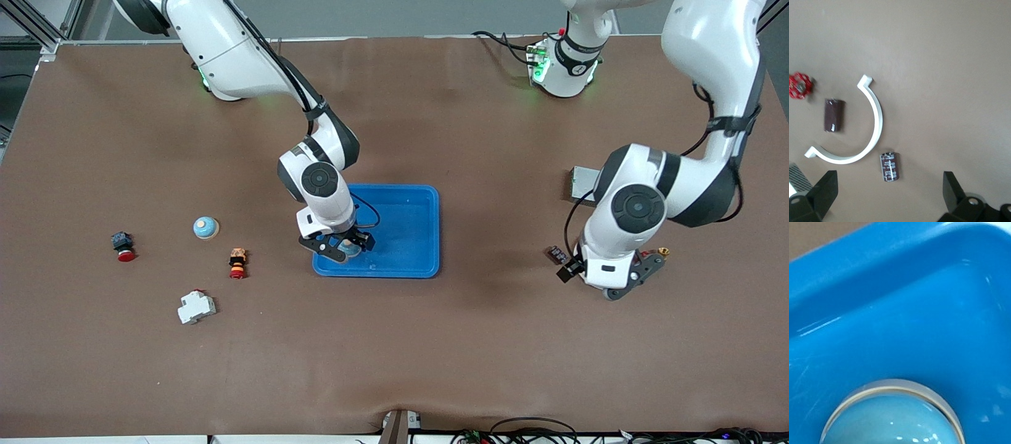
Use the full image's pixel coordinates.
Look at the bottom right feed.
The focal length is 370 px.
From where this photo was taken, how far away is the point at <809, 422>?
The camera is 170 millimeters from the point at <809, 422>.
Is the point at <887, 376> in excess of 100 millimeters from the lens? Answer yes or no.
yes
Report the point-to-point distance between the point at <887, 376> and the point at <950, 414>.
Estimated: 33 millimeters.
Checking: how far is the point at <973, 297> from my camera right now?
Looks like 158 millimeters.
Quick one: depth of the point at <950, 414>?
It's about 154 millimeters away.
